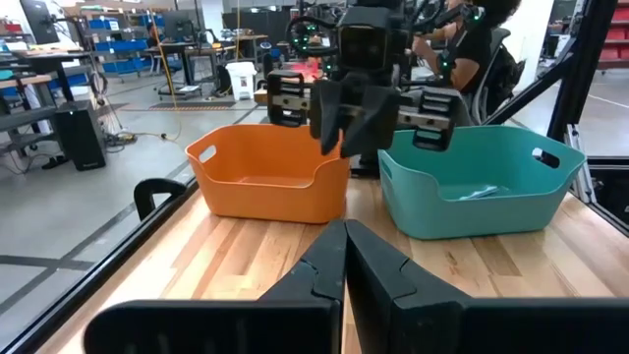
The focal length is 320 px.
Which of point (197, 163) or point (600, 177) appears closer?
point (197, 163)

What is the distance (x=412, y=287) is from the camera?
6.1cm

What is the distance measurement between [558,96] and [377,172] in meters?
0.369

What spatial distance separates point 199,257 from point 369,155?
0.412m

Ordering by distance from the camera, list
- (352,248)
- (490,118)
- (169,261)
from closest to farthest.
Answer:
(352,248) < (169,261) < (490,118)

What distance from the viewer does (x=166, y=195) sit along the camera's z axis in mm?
616

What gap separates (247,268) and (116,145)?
4015 millimetres

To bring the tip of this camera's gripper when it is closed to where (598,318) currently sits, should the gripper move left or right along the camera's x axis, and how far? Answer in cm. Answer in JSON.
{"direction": "right", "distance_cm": 2.1}

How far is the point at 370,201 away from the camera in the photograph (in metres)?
0.600

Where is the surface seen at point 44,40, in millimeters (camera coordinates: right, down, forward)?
(-2878, -1468, 3336)

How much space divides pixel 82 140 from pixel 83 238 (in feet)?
4.726

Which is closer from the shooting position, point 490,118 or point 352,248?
point 352,248

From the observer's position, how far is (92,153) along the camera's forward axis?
310.8 cm

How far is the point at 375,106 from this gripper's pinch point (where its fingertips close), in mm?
192

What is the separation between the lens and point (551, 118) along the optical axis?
2.031 ft

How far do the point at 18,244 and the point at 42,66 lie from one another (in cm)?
217.7

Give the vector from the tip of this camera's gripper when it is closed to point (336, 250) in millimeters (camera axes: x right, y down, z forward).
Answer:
(-5, -1, -30)

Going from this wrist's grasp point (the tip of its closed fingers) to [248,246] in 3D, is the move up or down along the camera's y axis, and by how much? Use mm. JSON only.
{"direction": "down", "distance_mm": 82}

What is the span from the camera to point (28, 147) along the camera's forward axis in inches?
135.58

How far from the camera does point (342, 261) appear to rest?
0.242 feet

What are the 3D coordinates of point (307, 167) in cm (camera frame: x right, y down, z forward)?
(-2.0, -2.5, 66.2)

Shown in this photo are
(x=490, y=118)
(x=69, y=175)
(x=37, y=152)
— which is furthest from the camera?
(x=37, y=152)

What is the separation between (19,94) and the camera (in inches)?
127.30

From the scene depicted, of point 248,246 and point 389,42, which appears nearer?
point 389,42

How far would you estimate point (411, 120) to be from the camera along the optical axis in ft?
0.976

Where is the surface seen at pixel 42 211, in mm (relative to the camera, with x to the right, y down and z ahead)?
(-2097, 248, 2410)

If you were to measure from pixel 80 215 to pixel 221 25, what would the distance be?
12.600 ft
